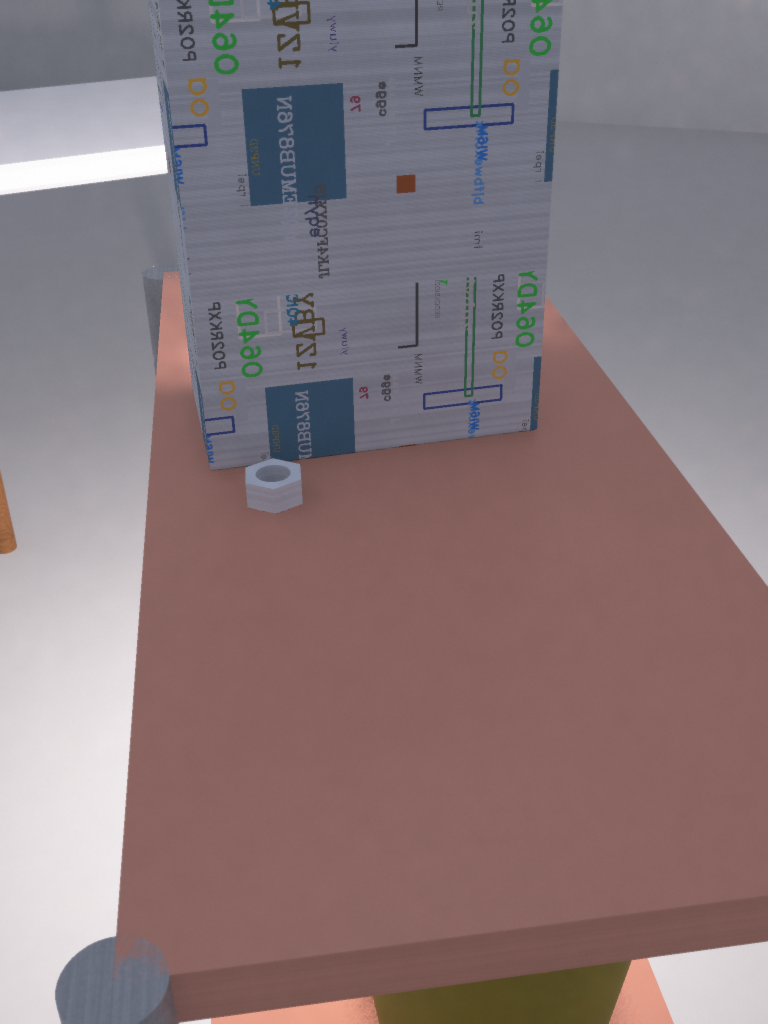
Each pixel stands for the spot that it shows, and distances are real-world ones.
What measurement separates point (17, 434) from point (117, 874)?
0.878 meters

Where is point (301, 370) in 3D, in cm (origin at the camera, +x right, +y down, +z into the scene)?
(-2.5, -4.2, 33.5)

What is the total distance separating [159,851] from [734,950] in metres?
0.780

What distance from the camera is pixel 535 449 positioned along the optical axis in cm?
35.5

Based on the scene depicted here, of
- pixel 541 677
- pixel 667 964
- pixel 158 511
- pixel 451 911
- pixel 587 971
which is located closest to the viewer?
pixel 451 911

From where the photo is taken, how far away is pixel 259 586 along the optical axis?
0.293 meters

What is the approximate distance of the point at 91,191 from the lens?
109.47 inches

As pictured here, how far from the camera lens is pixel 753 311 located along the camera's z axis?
202.2 centimetres

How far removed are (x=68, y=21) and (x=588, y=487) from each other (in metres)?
3.931

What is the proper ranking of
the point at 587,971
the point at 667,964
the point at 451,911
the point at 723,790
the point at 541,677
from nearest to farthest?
the point at 451,911
the point at 723,790
the point at 541,677
the point at 587,971
the point at 667,964

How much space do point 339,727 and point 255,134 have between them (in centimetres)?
15.8

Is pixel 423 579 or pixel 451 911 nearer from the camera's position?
pixel 451 911

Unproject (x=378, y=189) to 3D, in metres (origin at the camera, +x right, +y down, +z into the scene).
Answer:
(-0.002, -0.090, 0.313)

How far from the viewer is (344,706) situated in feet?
0.827

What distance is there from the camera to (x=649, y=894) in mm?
206

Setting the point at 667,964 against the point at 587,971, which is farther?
the point at 667,964

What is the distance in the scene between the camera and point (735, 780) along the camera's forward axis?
0.756 ft

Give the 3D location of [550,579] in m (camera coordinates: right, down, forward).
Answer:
(0.044, 0.018, 0.293)

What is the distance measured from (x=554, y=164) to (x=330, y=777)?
289.9 cm

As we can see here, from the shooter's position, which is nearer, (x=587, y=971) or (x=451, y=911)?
(x=451, y=911)

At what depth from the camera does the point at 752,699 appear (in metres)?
0.252

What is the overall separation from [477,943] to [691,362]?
5.689 ft

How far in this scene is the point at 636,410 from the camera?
1.687m
